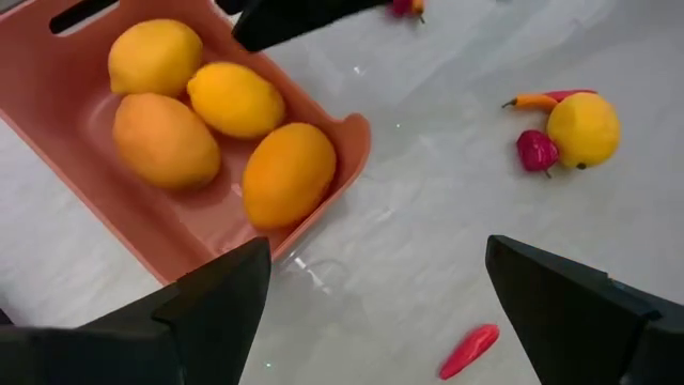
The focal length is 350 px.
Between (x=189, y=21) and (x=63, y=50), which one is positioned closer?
(x=63, y=50)

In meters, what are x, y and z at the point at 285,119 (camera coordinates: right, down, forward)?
(-0.045, -0.058, 0.262)

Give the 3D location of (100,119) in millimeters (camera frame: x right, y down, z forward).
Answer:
(-180, -57, 253)

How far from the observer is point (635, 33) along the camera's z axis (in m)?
0.373

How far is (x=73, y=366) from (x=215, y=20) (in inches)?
10.36

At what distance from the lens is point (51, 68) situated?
220 mm

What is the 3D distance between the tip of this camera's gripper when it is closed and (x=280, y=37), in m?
0.094

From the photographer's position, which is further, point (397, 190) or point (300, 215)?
point (397, 190)

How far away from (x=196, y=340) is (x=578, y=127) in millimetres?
320

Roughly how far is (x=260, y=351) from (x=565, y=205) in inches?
11.06

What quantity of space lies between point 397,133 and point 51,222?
0.873ft

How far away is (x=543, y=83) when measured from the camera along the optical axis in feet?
1.101

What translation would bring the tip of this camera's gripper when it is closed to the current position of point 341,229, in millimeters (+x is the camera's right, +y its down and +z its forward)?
(-13, 7, 159)

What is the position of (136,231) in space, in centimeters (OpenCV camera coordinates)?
(-11.2, 1.9, 18.5)

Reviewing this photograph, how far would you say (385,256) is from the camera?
268mm

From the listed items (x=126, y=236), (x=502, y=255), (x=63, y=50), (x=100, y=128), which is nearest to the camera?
(x=502, y=255)

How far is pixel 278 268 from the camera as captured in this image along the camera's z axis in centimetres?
25.4

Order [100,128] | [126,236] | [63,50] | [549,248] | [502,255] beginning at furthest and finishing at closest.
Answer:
[549,248] → [100,128] → [63,50] → [126,236] → [502,255]

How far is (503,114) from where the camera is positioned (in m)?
0.319

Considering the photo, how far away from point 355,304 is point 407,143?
13.8 centimetres

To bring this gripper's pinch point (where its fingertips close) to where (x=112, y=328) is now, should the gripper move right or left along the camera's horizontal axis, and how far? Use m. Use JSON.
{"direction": "left", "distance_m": 0.048}

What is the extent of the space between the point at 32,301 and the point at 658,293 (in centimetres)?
48.4

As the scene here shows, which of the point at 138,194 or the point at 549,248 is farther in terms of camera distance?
the point at 549,248

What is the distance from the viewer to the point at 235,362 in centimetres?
8.3

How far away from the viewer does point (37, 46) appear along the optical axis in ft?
0.684

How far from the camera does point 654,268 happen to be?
302 mm

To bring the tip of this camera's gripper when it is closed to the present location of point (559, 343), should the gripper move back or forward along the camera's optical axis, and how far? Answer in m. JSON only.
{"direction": "back", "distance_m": 0.035}
